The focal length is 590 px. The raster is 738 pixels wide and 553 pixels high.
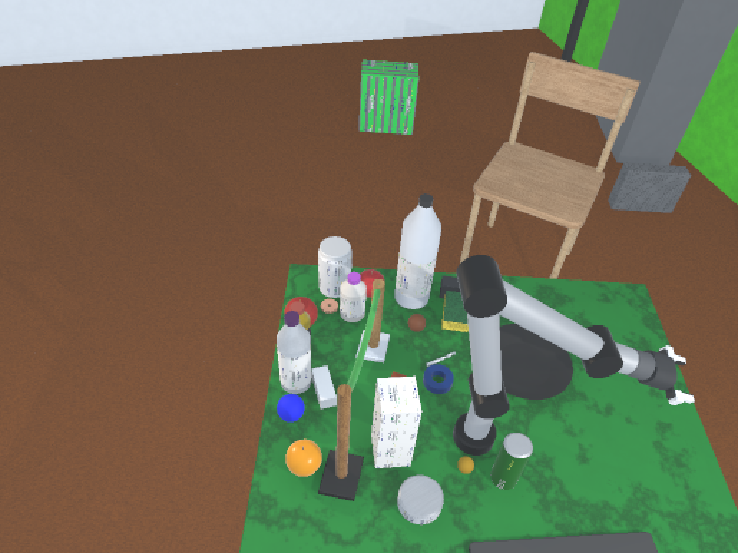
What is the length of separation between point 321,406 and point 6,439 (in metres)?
1.33

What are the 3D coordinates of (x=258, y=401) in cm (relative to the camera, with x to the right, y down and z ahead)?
(-39.3, 44.8, 211.4)

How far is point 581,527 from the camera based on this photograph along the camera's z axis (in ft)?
3.62

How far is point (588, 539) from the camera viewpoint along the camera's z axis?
1.07m

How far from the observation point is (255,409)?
2.09m

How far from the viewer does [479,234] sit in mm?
2828

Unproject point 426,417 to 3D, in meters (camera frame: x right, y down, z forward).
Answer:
(0.122, 0.301, 1.256)

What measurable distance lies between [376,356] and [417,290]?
19.6 centimetres

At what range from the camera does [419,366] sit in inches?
53.20

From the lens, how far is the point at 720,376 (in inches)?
90.38

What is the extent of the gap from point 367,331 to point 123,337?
1467 millimetres

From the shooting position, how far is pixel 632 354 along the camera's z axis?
1057 mm

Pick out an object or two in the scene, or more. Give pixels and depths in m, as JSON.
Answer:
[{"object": "can", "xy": [510, 460], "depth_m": 1.069}, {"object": "plate", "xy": [532, 364], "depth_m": 1.365}, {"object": "jar", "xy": [333, 265], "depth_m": 1.403}, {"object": "bottle", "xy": [353, 298], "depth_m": 1.375}]

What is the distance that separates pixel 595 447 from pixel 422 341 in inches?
17.29

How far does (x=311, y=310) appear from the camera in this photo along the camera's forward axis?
4.507 feet
